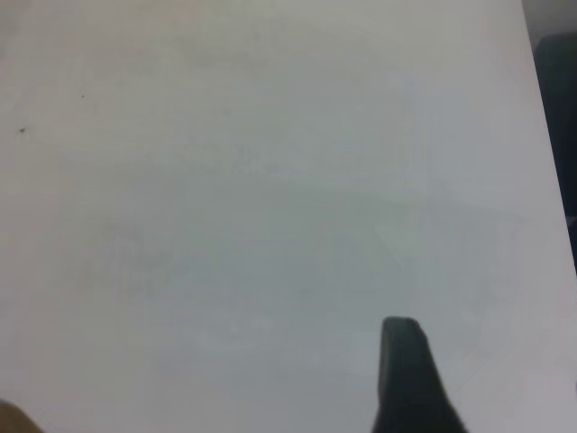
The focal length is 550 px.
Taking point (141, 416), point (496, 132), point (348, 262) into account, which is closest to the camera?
point (141, 416)

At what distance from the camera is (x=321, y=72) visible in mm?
589

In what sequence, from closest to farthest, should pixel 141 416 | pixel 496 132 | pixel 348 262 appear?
pixel 141 416
pixel 348 262
pixel 496 132

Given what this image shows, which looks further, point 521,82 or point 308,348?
point 521,82

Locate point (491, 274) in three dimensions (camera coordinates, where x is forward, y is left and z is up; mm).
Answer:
(475, -179, -46)

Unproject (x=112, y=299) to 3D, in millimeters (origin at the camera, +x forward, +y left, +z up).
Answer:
(445, 138, -63)

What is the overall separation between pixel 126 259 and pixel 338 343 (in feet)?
0.62

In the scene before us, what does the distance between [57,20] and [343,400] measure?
19.75 inches

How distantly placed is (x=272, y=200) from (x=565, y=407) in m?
0.29

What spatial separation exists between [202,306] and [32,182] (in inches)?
7.77

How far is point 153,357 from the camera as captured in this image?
1.385 feet

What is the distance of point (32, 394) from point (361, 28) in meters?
0.49

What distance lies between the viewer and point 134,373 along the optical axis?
0.41m

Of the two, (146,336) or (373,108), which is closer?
(146,336)

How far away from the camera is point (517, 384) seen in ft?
1.40

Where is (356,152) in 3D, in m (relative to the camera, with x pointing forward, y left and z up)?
(0.536, -0.071, 0.068)

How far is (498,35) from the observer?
2.086ft

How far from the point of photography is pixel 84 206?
0.49 metres

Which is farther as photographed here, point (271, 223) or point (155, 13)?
point (155, 13)

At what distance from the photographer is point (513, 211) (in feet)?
1.68

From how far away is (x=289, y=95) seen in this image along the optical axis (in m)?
0.57

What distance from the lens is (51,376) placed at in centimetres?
41.1

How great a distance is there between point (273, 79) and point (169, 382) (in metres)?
0.33
